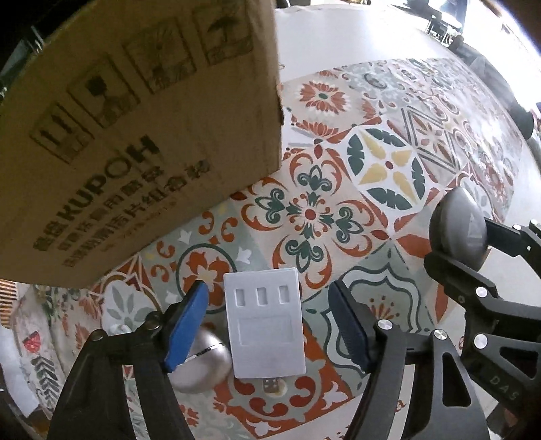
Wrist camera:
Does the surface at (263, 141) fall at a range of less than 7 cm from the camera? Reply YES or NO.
NO
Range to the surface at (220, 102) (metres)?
0.071 m
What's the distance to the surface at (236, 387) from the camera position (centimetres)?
12.8 cm
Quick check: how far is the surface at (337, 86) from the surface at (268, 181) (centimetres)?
14.9 cm
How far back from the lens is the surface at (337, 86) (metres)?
0.186 m
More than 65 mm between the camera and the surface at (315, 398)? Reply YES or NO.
YES
